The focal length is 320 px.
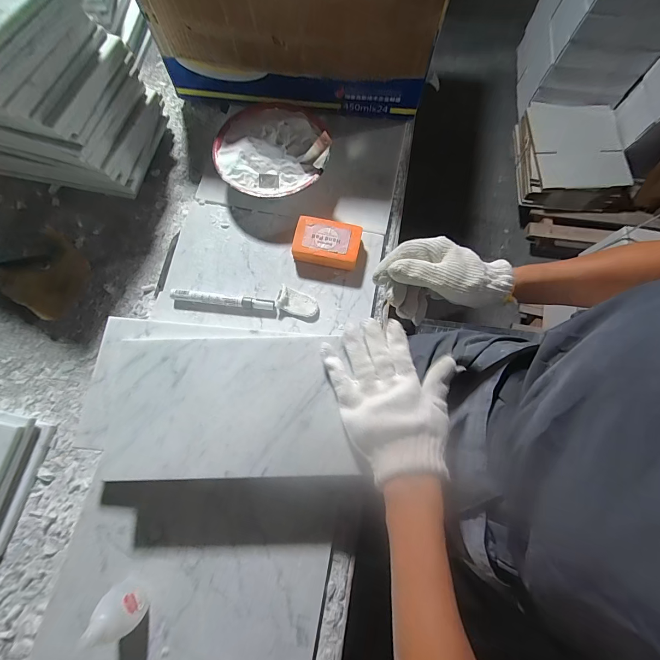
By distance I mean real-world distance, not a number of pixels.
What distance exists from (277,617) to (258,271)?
42.7 centimetres

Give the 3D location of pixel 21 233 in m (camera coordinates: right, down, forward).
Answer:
(-0.480, -0.151, 0.502)

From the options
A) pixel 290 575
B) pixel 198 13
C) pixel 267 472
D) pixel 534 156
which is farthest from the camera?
pixel 534 156

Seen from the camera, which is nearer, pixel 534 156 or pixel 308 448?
pixel 308 448

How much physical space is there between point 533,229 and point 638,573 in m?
1.39

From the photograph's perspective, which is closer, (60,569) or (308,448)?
(308,448)

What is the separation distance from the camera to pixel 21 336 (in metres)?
0.46

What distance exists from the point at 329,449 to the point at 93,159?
0.48m

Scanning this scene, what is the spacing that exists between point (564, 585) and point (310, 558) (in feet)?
0.88

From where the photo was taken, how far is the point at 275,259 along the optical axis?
479 mm

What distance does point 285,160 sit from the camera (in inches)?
18.77

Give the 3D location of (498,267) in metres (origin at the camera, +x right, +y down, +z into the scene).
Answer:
(0.178, -0.066, 0.342)

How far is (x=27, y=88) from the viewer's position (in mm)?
348

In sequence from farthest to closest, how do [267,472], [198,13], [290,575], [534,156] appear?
[534,156], [198,13], [290,575], [267,472]

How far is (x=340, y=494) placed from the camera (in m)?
0.41

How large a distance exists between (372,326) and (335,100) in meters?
0.41

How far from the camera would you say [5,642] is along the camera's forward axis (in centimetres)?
36.7

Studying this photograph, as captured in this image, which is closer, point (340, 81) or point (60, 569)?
point (60, 569)

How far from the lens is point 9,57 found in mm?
325

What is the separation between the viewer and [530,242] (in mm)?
1387

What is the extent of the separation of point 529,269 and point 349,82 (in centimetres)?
39.4

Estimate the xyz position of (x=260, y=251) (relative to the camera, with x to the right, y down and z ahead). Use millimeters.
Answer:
(-104, -117, 483)

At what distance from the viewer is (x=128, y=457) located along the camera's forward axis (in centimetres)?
34.3
